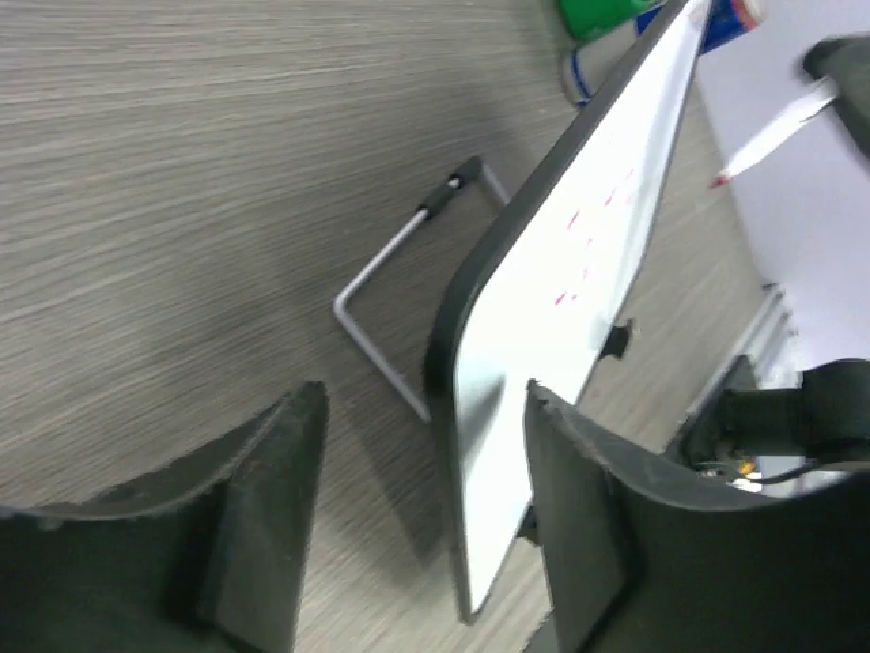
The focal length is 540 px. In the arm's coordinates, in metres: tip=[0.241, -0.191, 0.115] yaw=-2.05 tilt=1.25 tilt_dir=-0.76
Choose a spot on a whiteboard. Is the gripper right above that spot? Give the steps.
Whiteboard: at (533, 299)
Going straight down, the gripper lands at: (424, 394)
Gap right in the picture ≈ 0.020 m
Gap up in the picture ≈ 0.026 m
Picture right, in the arm's axes = (cos(yaw), sin(yaw)) = (cos(-2.05), sin(-2.05)) = (-0.461, -0.887)
Picture up, in the arm's axes = (-sin(yaw), cos(yaw)) = (0.887, -0.461)
Move = gap right * picture right + gap up * picture up = 0.020 * (-0.461, -0.887) + 0.026 * (0.887, -0.461) = (0.014, -0.030) m
Goal = tip + move = (0.241, -0.191) + (0.014, -0.030) = (0.255, -0.221) m
Distance to move = sqrt(0.014^2 + (-0.030)^2) = 0.033 m
Lined up (within 0.02 m)? 0.033 >= 0.02, so no
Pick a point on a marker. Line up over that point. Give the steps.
Marker: at (805, 108)
Going straight down, the gripper lands at: (424, 394)
Gap right in the picture ≈ 0.127 m
Gap up in the picture ≈ 0.113 m
Picture right, in the arm's axes = (cos(yaw), sin(yaw)) = (cos(-2.05), sin(-2.05)) = (-0.461, -0.887)
Picture up, in the arm's axes = (-sin(yaw), cos(yaw)) = (0.887, -0.461)
Move = gap right * picture right + gap up * picture up = 0.127 * (-0.461, -0.887) + 0.113 * (0.887, -0.461) = (0.042, -0.165) m
Goal = tip + move = (0.241, -0.191) + (0.042, -0.165) = (0.283, -0.356) m
Distance to move = sqrt(0.042^2 + (-0.165)^2) = 0.170 m
Lined up already (within 0.02 m)? 0.170 >= 0.02, so no
